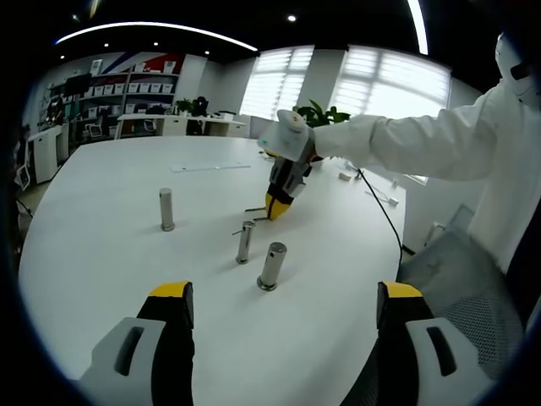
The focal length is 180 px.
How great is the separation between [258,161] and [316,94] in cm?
246.2

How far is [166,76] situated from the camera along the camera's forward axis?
9.797 feet

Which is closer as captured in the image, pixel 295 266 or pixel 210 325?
pixel 210 325

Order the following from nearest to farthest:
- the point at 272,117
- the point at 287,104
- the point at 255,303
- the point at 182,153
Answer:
1. the point at 255,303
2. the point at 182,153
3. the point at 287,104
4. the point at 272,117

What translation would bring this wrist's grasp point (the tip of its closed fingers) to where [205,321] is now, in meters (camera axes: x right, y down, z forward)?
(-0.083, 0.061, 0.029)

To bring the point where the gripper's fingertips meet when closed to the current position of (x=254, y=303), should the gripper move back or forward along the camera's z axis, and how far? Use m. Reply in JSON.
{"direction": "forward", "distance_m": 0.070}

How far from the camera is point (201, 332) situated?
5.18 inches

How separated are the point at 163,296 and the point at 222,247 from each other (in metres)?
0.184

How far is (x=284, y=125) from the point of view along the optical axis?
0.793ft

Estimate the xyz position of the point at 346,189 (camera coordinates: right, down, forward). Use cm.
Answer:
(28.4, -7.9, 76.3)

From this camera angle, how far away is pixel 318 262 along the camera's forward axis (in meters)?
0.283

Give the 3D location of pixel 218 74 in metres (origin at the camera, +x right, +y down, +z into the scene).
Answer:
(-1.942, -4.026, 4.081)

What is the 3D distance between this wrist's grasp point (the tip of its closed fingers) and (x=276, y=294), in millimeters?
104

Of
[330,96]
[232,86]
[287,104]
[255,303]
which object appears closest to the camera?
[255,303]

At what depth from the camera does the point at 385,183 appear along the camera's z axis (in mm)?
1377

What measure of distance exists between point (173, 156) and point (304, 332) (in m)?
0.645

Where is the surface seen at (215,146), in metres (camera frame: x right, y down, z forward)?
(-0.332, -0.300, 0.817)

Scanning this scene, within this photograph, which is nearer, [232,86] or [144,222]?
[144,222]

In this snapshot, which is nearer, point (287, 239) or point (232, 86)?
point (287, 239)

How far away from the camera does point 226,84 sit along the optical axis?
4.020 metres

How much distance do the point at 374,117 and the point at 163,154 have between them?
66.7cm

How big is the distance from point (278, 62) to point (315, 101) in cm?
155.5

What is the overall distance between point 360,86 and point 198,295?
9.586ft

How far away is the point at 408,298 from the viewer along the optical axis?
0.241 ft

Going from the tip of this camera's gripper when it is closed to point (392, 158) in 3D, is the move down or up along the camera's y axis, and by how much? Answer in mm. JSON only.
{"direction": "up", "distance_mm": 138}

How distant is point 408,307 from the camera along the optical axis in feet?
0.217

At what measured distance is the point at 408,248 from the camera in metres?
1.934
